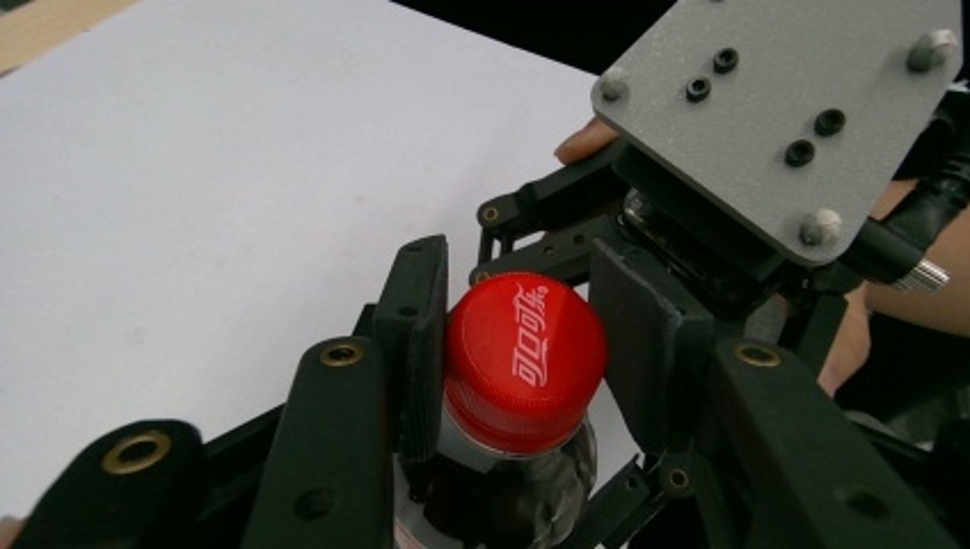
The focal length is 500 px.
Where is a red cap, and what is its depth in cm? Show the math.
Location: (522, 337)
Opposite edges: (521, 454), (529, 275)
Size in pixels = √((529 - 521)² + (454 - 275)²) = 179 px
True size ≈ 3.3 cm
Depth = focal length × true size / size in pixels = 500 × 3.3 / 179 = 9.2 cm
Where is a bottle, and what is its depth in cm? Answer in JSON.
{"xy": [497, 495], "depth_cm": 11.5}
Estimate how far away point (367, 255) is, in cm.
32.0
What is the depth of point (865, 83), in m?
0.091
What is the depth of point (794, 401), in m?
0.063
